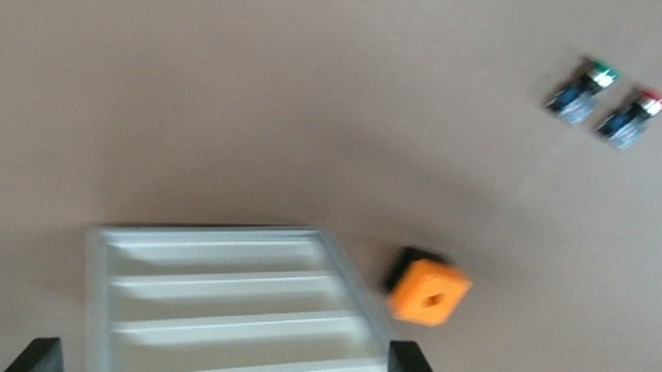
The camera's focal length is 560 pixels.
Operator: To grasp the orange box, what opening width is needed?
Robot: Roughly 0.085 meters.
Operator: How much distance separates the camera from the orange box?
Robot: Roughly 0.743 meters.
